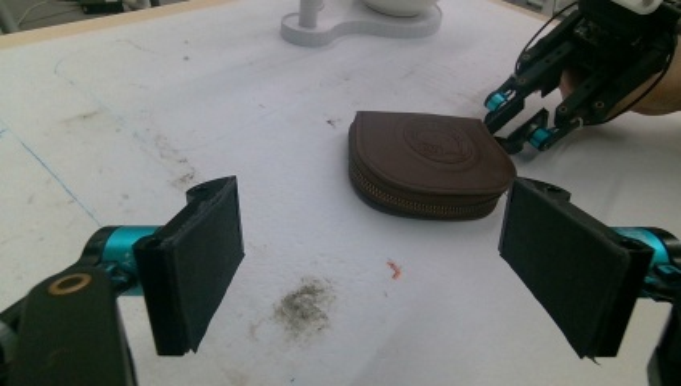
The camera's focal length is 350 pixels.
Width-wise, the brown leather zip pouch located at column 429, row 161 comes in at 0.11 metres.
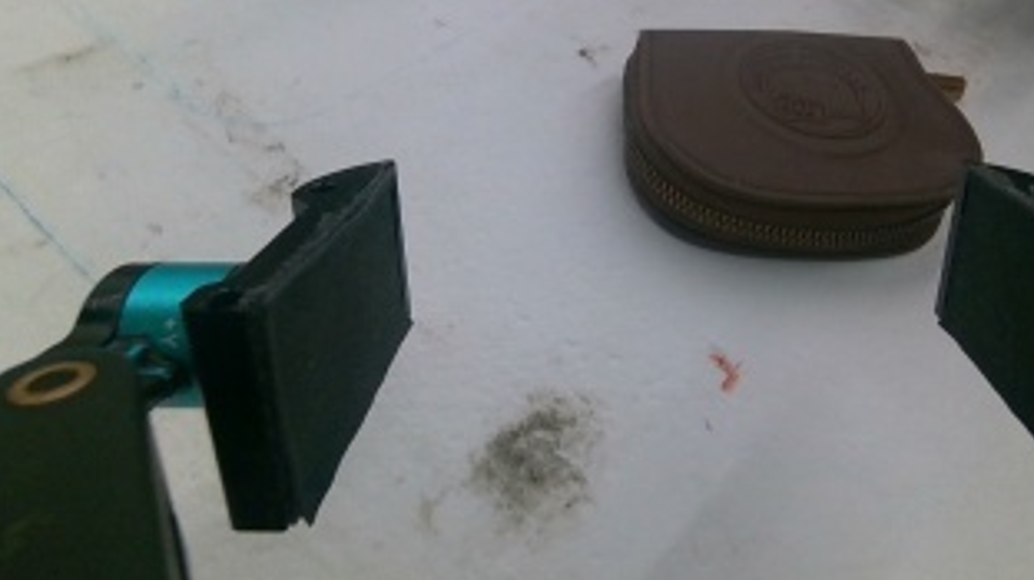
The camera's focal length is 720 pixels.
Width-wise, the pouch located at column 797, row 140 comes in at 0.11 metres.
